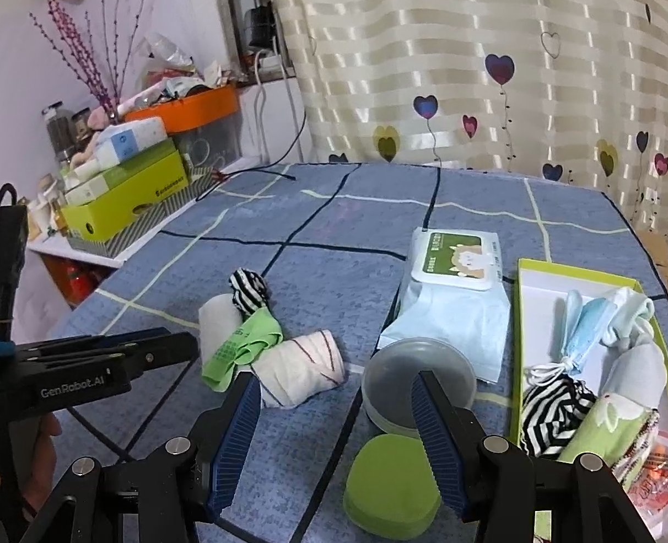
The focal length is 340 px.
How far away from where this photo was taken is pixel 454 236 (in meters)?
0.296

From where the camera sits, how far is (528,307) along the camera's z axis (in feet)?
0.954

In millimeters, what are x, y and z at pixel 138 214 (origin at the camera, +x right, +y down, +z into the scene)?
(-387, -119, 589)

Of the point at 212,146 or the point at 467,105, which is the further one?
the point at 212,146

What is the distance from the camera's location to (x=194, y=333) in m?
0.329

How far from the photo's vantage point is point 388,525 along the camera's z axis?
0.131 metres

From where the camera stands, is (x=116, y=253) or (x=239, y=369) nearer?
(x=239, y=369)

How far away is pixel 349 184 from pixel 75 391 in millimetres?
528

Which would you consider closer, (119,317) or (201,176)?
(119,317)

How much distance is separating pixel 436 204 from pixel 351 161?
0.270 metres

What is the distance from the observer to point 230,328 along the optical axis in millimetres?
304

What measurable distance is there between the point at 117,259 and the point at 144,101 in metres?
0.427

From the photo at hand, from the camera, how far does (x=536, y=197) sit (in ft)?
1.594

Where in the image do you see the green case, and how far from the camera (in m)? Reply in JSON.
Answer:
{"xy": [390, 489], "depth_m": 0.138}

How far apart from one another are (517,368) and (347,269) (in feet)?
0.707

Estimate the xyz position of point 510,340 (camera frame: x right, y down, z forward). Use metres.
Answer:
(0.155, 0.059, 0.264)

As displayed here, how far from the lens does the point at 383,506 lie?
5.21 inches

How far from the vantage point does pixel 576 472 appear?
53 millimetres
